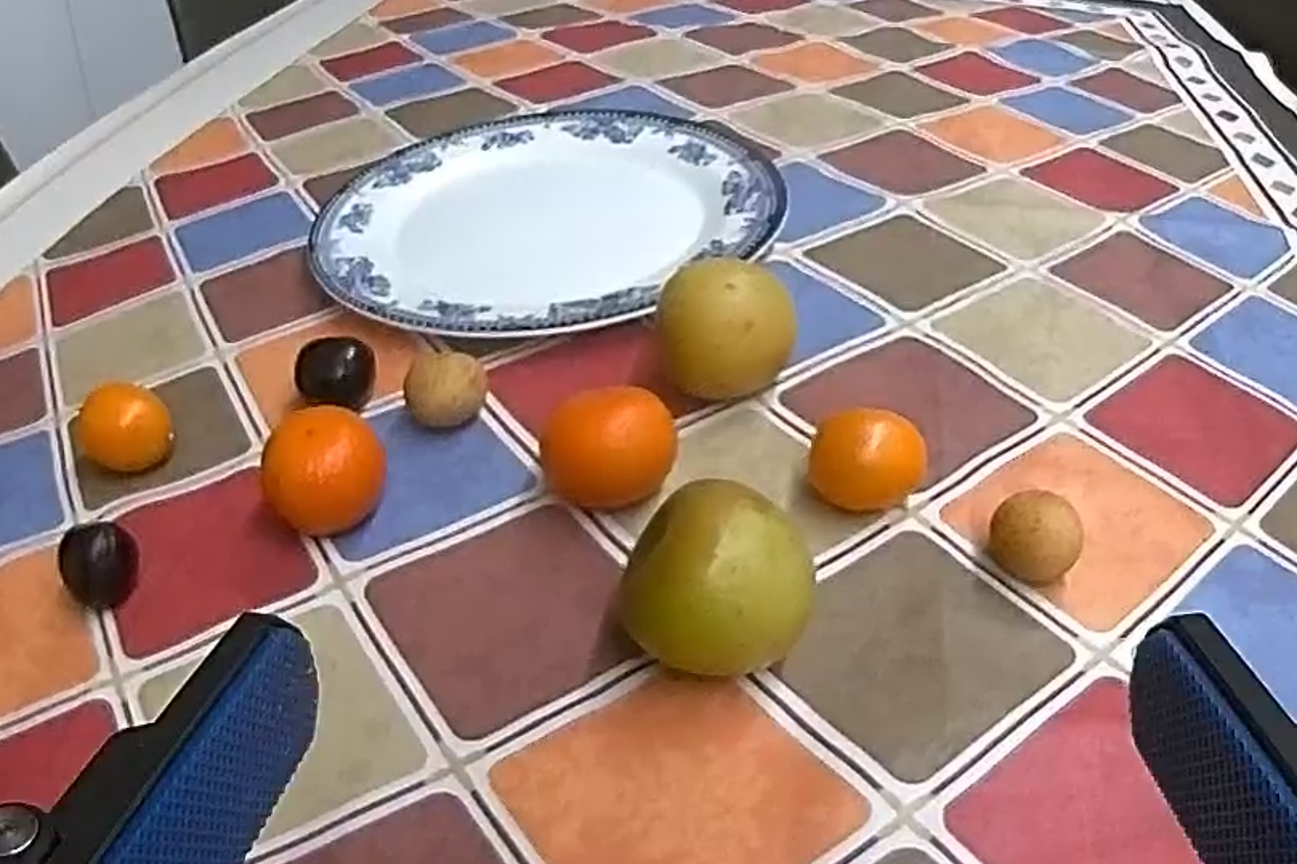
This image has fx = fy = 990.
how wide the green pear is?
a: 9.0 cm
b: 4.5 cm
b: 4.5 cm

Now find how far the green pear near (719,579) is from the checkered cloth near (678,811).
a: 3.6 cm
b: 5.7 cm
b: 5.7 cm

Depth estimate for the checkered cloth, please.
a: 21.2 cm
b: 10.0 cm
a: 21.2 cm

